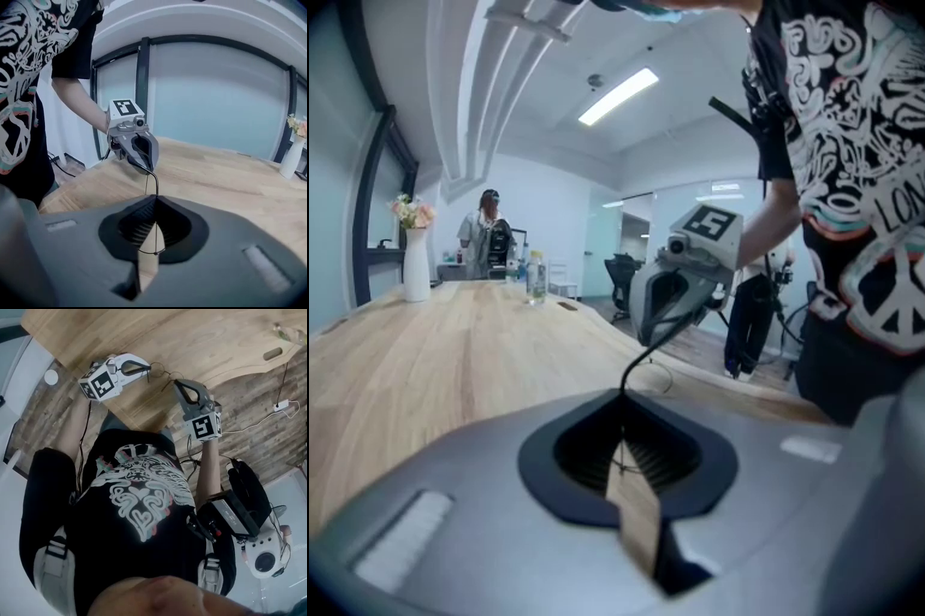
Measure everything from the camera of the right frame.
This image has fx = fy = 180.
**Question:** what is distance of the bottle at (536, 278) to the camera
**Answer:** 556 millimetres

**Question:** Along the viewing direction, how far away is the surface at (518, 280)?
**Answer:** 990 millimetres

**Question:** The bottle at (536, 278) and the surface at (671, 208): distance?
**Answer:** 3503 millimetres

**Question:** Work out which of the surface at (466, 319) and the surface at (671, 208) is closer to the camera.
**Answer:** the surface at (466, 319)

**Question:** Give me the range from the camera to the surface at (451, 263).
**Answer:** 1883 millimetres

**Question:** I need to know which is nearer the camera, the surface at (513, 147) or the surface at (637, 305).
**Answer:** the surface at (637, 305)

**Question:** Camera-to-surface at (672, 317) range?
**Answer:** 170 millimetres

